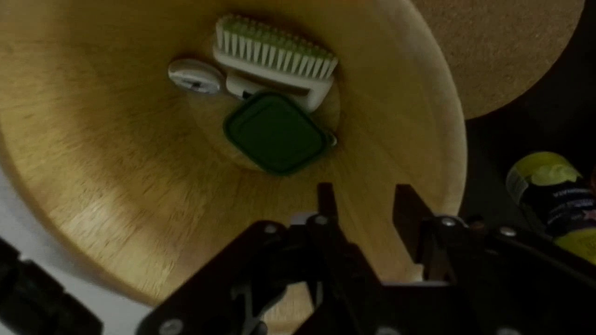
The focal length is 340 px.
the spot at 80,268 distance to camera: 29 cm.
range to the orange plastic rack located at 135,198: No orange plastic rack in view.
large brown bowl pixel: 139,223
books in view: No.
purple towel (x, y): Not in the image.
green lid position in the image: 277,133
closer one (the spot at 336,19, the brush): The spot at 336,19.
